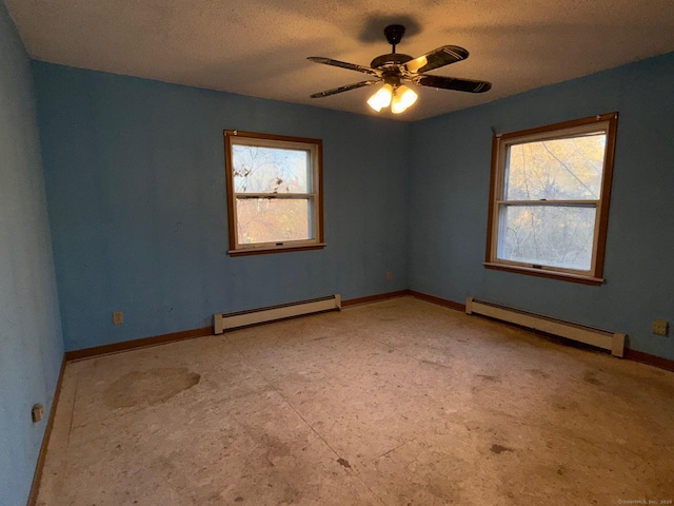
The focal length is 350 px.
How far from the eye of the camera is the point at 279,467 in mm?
1782

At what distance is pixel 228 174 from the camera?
3547mm

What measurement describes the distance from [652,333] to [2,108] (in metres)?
4.55

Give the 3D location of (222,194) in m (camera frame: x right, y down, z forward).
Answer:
(-1.16, -0.59, 3.55)

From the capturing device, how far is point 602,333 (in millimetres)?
3104

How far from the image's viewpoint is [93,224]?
2.98 metres

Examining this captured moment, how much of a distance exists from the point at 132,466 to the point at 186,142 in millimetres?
2651

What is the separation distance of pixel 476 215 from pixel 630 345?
1887 millimetres

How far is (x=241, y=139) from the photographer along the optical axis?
3.63 meters

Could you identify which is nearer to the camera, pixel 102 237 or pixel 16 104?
pixel 16 104

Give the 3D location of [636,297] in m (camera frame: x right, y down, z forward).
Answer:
(2.50, 0.37, 2.93)

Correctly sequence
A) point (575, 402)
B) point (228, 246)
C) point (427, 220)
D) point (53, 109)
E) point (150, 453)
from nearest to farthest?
point (150, 453) < point (575, 402) < point (53, 109) < point (228, 246) < point (427, 220)

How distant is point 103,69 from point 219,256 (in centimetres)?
184

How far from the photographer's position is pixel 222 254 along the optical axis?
3.63 meters

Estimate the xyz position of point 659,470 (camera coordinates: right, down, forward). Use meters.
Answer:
(1.59, 1.07, 1.73)

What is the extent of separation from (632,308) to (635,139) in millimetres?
1391

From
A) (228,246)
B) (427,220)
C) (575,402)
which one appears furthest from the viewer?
(427,220)

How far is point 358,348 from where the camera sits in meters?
3.26

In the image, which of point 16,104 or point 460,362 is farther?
point 460,362

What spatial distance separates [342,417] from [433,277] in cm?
292

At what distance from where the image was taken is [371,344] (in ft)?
11.0

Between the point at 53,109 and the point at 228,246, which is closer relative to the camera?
the point at 53,109

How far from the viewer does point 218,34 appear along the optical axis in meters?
2.28
